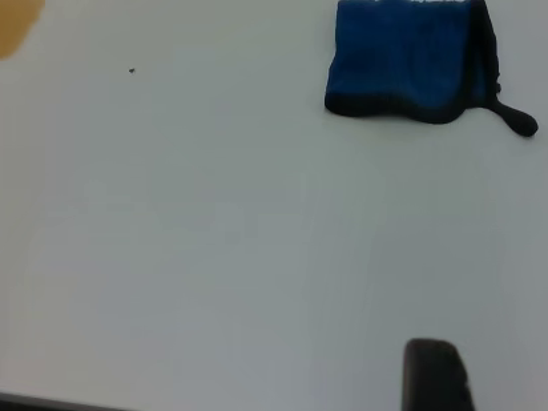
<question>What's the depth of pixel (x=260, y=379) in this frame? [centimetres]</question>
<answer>About 48.0 centimetres.</answer>
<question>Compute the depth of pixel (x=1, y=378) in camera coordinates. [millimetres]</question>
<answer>Depth: 484 millimetres.</answer>
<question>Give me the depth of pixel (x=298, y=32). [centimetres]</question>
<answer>Its depth is about 61.3 centimetres.</answer>
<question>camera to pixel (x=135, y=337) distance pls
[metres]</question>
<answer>About 0.494 metres from the camera.</answer>
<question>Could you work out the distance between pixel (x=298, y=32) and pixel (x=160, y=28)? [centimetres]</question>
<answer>Estimated: 10.5 centimetres.</answer>
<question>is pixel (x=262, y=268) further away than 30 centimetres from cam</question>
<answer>Yes.</answer>
